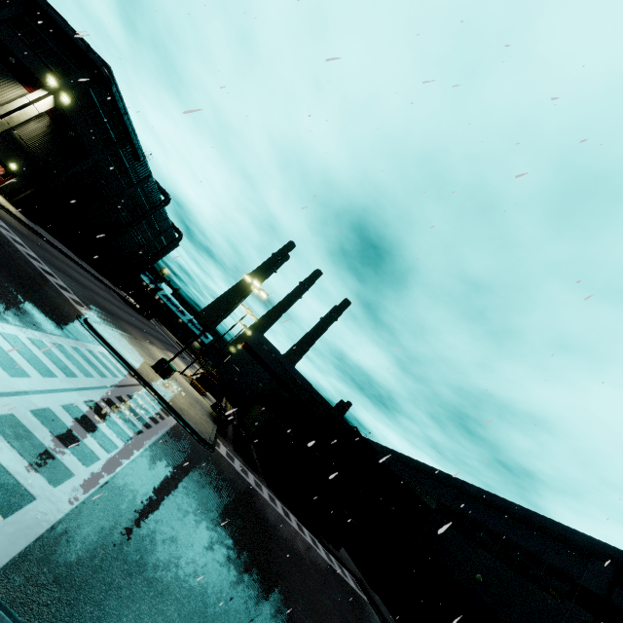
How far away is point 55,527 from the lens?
5.24 meters

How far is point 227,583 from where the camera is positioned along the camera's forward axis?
8211 mm

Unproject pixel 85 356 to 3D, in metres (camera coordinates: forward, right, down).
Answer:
(13.48, -9.79, 1.96)

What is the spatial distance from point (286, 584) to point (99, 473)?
27.8 feet

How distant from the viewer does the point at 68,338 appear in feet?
44.8

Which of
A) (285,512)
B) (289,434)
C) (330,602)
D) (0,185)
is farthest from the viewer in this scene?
(0,185)

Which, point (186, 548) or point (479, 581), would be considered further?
point (479, 581)

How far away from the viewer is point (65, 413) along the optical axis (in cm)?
842

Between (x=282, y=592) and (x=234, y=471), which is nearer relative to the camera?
(x=282, y=592)

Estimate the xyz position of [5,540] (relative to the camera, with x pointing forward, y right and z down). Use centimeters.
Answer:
(437, -429, 321)

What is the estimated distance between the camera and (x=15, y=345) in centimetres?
916

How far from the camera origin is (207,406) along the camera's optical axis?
30938 millimetres

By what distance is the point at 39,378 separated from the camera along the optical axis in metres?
8.78

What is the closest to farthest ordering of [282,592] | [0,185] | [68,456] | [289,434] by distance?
[68,456]
[282,592]
[289,434]
[0,185]

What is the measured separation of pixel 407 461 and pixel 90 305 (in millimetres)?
33527

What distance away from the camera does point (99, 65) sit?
27594mm

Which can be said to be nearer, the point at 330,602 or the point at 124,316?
the point at 330,602

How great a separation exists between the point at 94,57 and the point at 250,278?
2449 centimetres

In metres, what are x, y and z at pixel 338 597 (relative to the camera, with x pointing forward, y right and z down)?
(15.72, 1.35, 14.42)

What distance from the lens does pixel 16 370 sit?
8.11 m

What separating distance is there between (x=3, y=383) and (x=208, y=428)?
52.3 ft

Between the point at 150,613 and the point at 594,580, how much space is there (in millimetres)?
21137

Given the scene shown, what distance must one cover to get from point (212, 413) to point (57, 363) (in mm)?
20887
